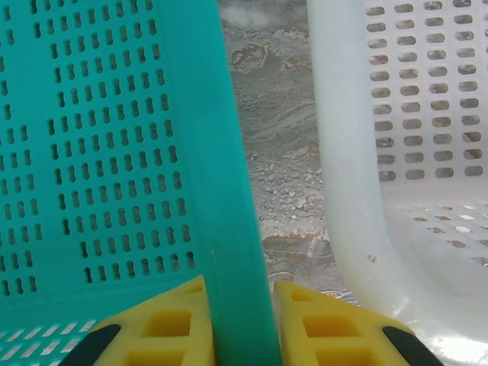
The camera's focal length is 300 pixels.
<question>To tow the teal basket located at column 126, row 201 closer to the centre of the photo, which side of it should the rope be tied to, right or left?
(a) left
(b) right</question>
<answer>b</answer>
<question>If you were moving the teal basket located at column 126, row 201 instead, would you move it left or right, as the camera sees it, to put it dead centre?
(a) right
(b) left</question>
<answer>a</answer>
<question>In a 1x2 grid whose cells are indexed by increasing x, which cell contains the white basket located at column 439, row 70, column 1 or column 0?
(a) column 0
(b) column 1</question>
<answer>b</answer>
